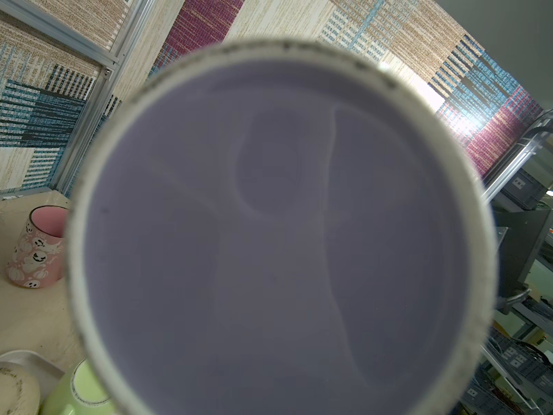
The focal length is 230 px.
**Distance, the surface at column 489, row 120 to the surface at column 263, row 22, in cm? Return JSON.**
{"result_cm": 58.6}

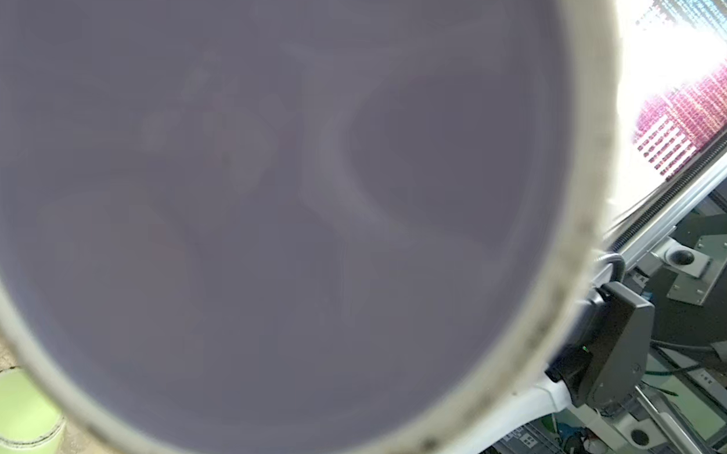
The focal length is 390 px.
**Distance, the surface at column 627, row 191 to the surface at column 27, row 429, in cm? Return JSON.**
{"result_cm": 78.1}

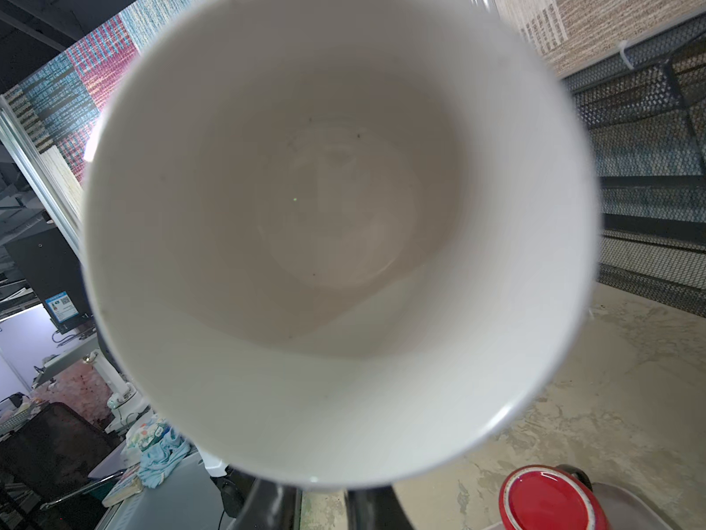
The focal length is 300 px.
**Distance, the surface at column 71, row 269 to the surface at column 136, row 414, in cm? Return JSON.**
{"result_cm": 68.9}

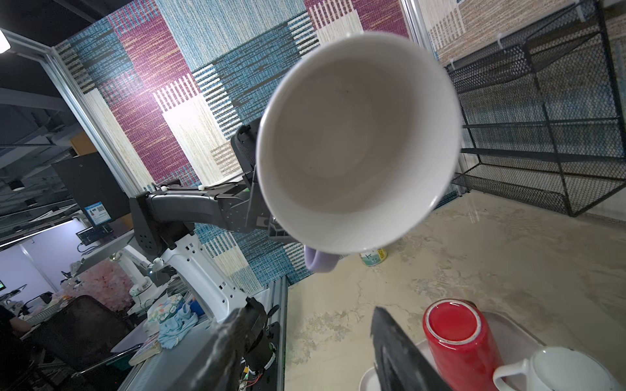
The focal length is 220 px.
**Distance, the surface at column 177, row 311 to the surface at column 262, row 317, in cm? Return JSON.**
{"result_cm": 58.1}

